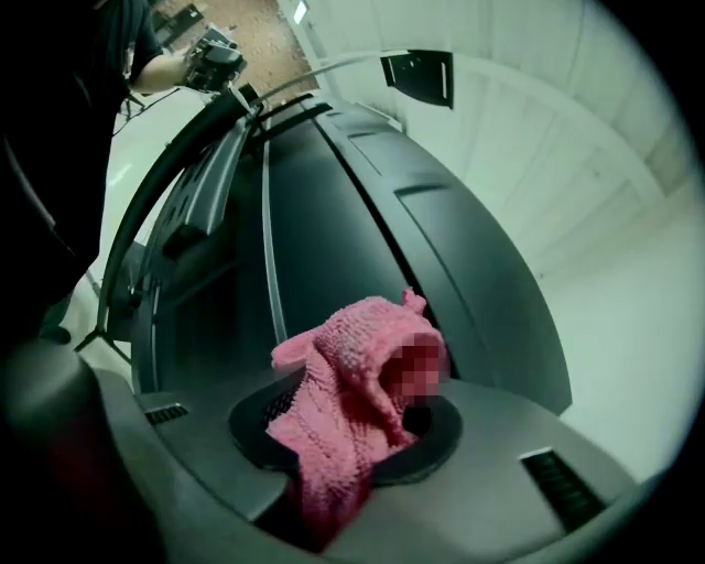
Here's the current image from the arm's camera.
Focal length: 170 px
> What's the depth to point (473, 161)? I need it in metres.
It's roughly 1.19 meters from the lens.
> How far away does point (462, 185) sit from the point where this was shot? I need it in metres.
About 0.16 meters from the camera.
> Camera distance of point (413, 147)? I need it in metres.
Somewhere near 0.19 meters.
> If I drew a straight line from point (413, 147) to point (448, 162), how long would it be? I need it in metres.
About 2.09 meters, straight-line.
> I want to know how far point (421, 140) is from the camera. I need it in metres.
Its depth is about 1.74 meters.
